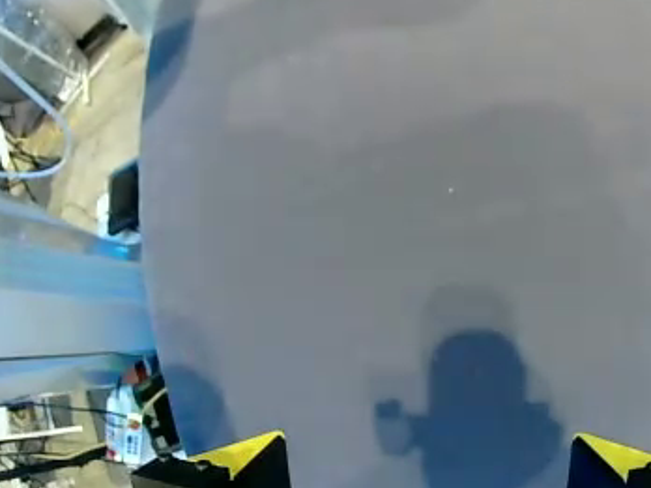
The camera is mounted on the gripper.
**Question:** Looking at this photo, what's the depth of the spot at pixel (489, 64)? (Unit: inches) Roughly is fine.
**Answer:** I'd estimate 12 in.

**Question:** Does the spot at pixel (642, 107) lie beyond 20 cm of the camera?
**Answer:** Yes

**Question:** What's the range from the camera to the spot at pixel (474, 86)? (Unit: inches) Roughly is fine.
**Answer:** Maybe 12 in.

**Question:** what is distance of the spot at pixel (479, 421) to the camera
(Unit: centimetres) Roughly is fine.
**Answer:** 25 cm or so.

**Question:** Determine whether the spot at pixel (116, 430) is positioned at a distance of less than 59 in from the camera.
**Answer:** Yes

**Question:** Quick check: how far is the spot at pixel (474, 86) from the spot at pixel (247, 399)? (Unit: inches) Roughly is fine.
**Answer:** Best guess: 13 in.

